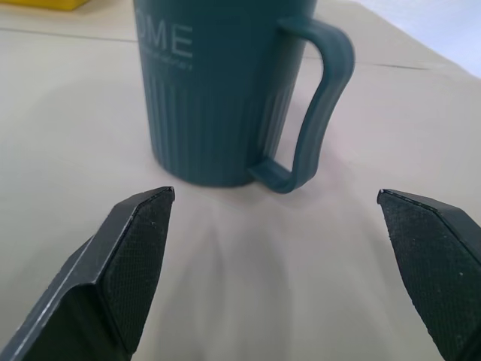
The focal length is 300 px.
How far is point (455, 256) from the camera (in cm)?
6.6
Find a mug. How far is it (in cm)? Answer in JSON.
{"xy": [243, 74], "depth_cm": 12.1}
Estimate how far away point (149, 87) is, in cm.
14.0
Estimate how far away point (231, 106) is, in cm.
13.1
